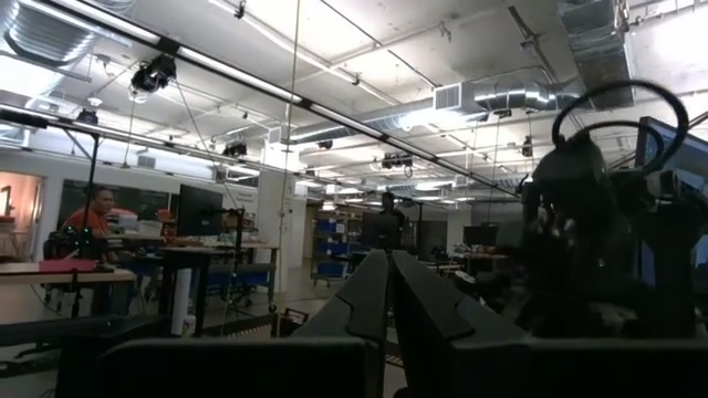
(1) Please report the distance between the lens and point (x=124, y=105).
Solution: 443 cm.
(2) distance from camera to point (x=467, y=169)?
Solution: I'd say 543 cm.
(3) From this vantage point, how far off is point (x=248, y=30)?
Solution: It's roughly 314 cm from the lens.
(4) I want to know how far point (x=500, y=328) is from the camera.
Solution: Its depth is about 6 cm.
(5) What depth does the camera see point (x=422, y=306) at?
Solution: Somewhere near 7 cm.
